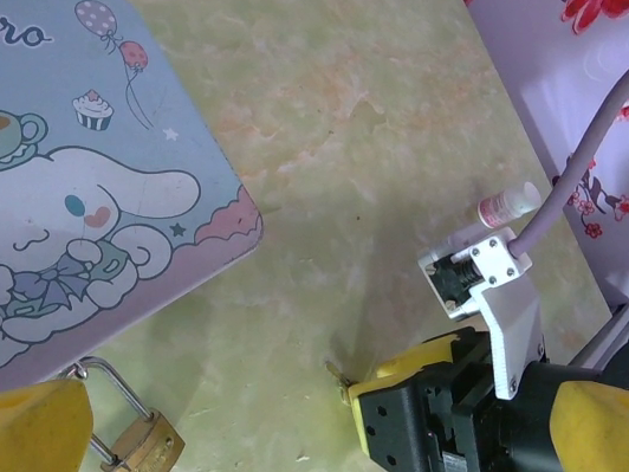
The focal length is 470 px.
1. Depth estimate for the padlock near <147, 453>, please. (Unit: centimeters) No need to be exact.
That's 20 cm.
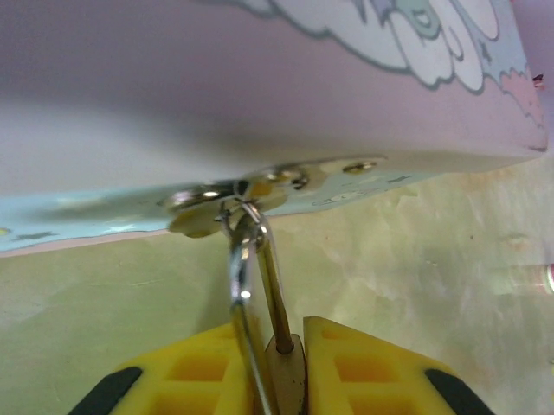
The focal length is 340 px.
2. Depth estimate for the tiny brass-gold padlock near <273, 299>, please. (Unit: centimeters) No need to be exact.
That's 8 cm.
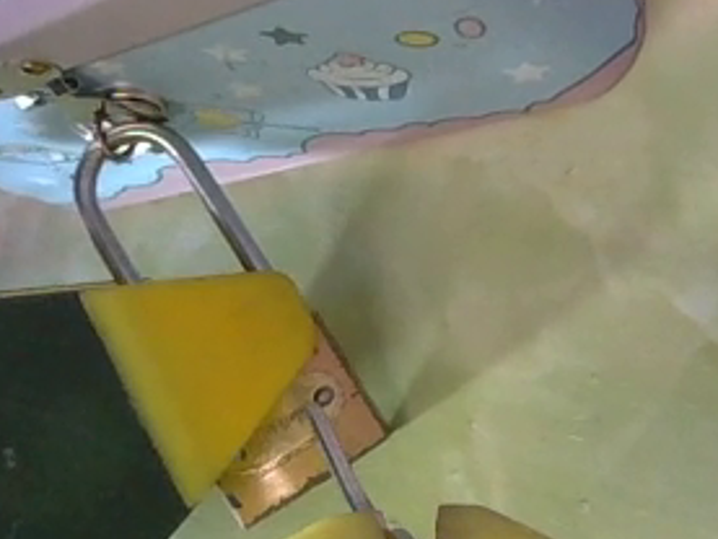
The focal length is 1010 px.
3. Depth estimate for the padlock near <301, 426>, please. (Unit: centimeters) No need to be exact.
That's 17 cm.
